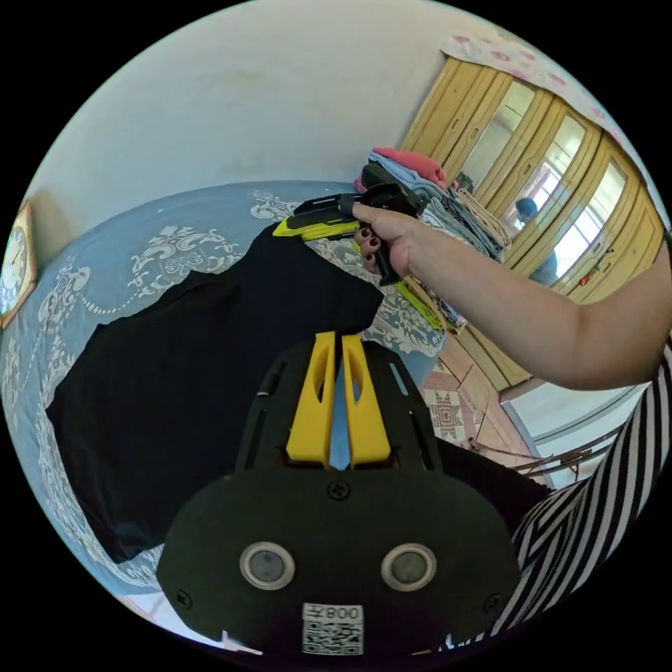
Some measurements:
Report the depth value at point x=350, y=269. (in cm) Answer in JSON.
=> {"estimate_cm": 61.8}
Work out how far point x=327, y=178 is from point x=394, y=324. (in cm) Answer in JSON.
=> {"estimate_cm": 126.1}
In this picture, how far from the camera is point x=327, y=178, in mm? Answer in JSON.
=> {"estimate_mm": 1114}
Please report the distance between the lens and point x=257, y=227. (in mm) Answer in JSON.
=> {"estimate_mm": 619}
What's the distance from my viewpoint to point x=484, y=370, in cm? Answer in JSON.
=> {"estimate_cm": 181.5}
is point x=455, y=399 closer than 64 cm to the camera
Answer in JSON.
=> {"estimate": false}
